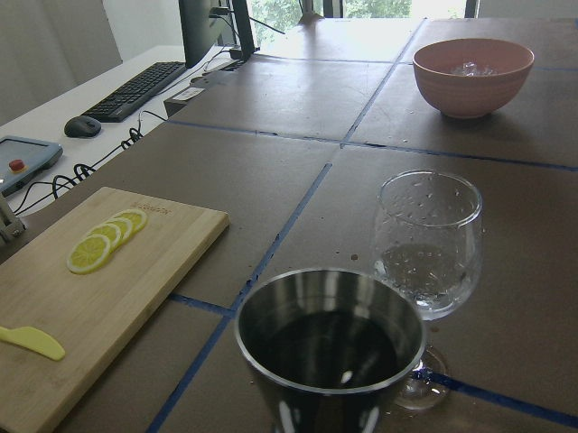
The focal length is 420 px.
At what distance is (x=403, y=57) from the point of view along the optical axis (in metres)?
1.04

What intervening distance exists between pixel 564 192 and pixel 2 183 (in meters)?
1.06

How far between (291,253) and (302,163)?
0.21m

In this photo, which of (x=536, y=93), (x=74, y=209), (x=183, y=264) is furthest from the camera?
(x=536, y=93)

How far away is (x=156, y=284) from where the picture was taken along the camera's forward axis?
19.29 inches

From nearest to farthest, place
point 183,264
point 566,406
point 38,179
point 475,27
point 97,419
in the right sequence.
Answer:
point 566,406, point 97,419, point 183,264, point 38,179, point 475,27

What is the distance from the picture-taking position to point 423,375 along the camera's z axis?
1.253 feet

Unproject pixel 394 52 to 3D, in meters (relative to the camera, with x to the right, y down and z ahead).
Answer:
(0.266, -0.422, 1.066)

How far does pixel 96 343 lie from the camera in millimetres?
432

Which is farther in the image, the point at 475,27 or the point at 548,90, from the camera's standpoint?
the point at 475,27

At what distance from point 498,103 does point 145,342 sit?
2.102 ft

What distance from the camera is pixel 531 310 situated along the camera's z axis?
42.3 cm

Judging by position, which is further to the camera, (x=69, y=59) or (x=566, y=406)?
(x=69, y=59)

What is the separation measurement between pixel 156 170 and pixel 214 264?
286 millimetres

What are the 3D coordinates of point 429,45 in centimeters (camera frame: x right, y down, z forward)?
(26.5, -32.9, 79.6)

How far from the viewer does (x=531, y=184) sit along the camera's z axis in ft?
1.92

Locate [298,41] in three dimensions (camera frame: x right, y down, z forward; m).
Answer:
(0.027, -0.526, 1.240)

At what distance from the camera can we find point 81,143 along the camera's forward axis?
1.10m

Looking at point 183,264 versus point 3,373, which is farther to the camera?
point 183,264

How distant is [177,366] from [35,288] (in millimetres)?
222

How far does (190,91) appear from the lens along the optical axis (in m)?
1.14

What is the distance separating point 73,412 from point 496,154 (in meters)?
0.65

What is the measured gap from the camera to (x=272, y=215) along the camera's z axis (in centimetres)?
59.5
